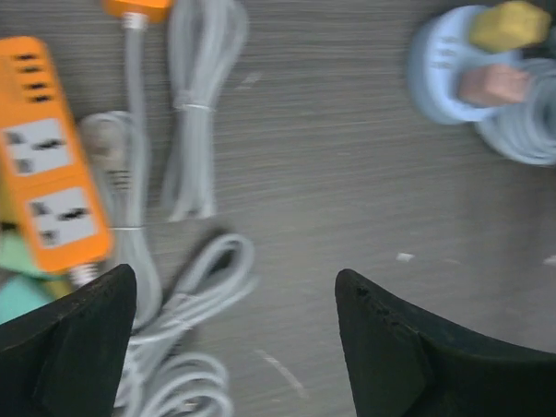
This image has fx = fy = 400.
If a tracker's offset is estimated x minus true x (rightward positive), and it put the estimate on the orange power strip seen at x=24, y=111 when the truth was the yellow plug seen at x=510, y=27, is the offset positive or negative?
Negative
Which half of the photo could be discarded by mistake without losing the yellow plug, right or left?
Left
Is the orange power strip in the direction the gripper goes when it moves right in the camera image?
No
